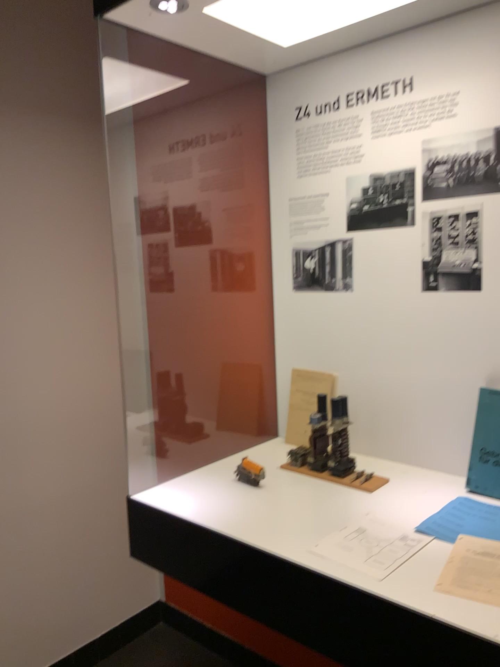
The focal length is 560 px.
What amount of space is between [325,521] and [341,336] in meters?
0.56

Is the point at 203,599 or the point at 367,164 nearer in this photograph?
the point at 367,164

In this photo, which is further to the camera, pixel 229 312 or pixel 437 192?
pixel 229 312

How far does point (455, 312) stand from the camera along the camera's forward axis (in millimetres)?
1333

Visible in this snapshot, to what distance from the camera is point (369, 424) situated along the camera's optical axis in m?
1.52

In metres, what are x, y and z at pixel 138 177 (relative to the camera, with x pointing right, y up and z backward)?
(-0.42, 0.56, -2.09)

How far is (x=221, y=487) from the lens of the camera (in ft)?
4.49

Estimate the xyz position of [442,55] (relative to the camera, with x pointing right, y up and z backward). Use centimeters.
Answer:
(45, 63, -129)

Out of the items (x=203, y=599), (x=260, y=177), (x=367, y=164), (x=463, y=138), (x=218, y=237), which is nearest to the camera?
(x=463, y=138)

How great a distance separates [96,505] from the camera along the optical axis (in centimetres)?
207

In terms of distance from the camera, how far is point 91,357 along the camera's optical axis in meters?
2.03

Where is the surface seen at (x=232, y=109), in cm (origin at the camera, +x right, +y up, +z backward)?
(-5, 69, -178)

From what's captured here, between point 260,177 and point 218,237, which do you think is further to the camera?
point 218,237

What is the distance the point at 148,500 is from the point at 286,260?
2.53 feet

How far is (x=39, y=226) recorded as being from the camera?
185 centimetres

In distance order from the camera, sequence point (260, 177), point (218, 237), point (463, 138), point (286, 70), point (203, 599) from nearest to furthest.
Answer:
point (463, 138), point (286, 70), point (260, 177), point (218, 237), point (203, 599)

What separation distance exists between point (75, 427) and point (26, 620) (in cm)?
65

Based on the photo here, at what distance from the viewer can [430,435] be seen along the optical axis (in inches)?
55.2

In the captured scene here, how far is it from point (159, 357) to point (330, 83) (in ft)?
3.79

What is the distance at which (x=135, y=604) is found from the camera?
223 cm

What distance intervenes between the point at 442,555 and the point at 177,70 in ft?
5.57

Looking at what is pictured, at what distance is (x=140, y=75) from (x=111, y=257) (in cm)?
67

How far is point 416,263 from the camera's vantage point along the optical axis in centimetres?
139
